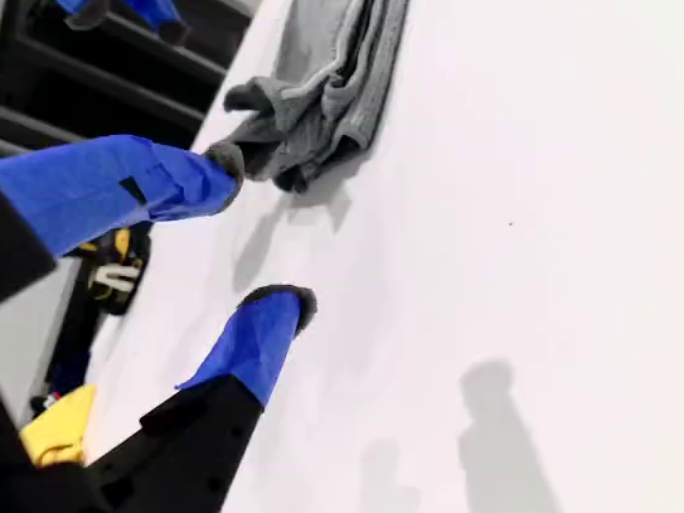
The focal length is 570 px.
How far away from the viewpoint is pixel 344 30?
1.060 feet

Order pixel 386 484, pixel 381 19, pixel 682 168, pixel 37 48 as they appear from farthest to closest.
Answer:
pixel 37 48
pixel 381 19
pixel 386 484
pixel 682 168

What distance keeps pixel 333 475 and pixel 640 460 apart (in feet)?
0.415

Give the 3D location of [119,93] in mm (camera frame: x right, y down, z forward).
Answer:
(-615, -449, 1560)

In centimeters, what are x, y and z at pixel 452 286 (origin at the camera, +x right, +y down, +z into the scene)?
(4.0, 1.1, 20.4)

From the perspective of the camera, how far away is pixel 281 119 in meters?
0.320

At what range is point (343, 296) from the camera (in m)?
0.272

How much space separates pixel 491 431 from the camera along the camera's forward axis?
17.1cm

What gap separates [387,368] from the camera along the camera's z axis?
0.729 feet

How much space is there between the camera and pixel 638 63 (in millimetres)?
166

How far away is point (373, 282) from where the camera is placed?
0.253 metres

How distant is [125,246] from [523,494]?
2.952 ft

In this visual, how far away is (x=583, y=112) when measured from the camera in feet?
0.584

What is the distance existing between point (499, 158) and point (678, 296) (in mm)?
87

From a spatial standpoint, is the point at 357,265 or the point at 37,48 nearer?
the point at 357,265

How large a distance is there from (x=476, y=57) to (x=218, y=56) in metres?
1.557

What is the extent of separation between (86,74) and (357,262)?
1.485 metres

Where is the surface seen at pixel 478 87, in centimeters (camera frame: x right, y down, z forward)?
(5.6, -7.0, 23.4)

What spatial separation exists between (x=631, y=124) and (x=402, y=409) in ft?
0.393

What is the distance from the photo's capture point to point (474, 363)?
184 mm

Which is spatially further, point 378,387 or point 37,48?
point 37,48

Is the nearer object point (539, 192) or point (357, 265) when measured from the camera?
point (539, 192)

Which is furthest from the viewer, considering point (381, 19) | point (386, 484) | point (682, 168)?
point (381, 19)
